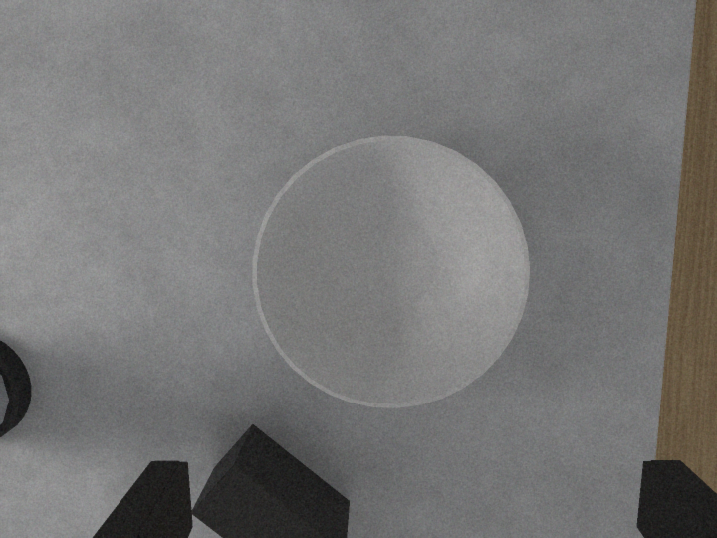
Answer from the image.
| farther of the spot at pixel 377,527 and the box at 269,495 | spot at pixel 377,527 |
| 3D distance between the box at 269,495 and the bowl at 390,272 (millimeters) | 180 |
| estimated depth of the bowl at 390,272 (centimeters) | 44.8 |
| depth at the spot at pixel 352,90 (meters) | 0.429 |
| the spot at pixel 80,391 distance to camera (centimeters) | 47.7 |
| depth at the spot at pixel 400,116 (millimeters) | 431 |
